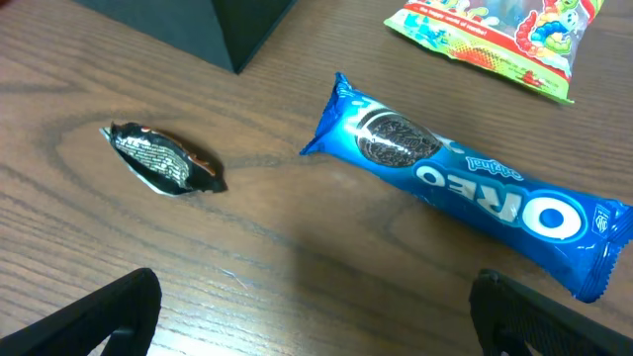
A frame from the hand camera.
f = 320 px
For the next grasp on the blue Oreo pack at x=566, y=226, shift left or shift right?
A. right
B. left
A.
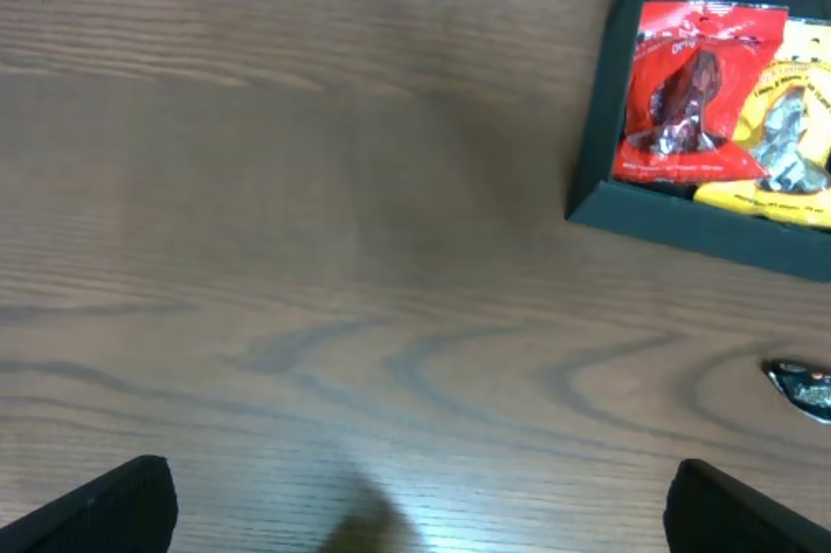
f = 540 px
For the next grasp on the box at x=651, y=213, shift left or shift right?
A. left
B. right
B.
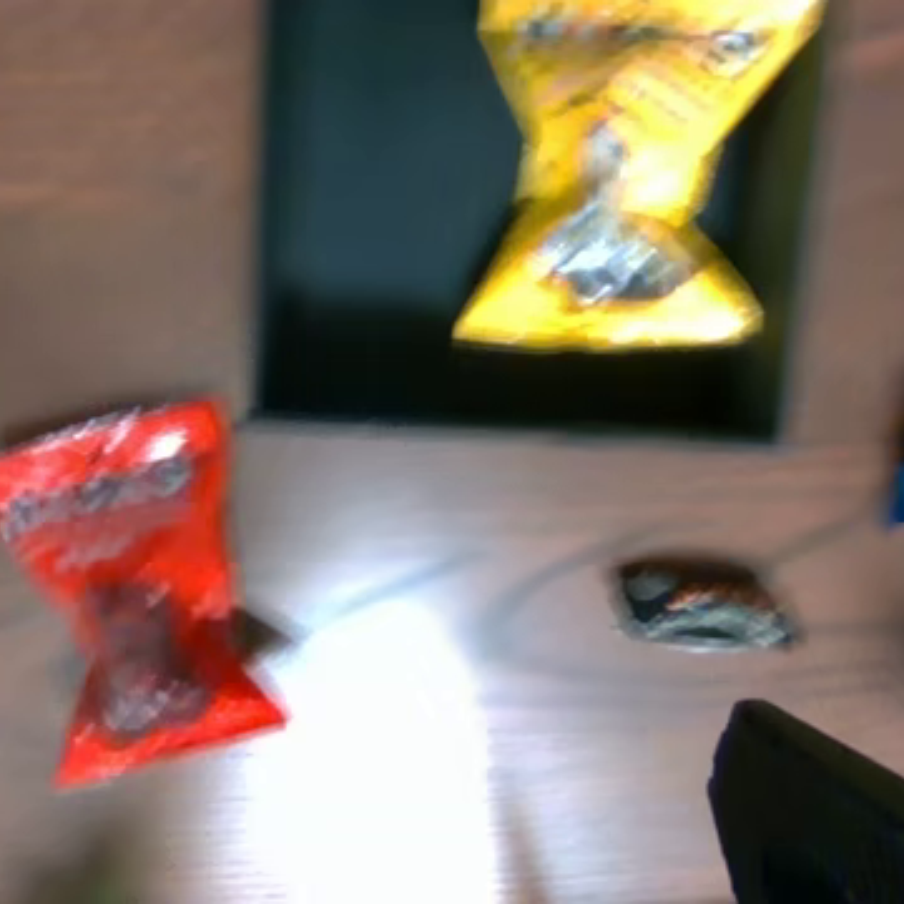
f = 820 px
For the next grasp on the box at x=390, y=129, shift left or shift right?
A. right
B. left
A.
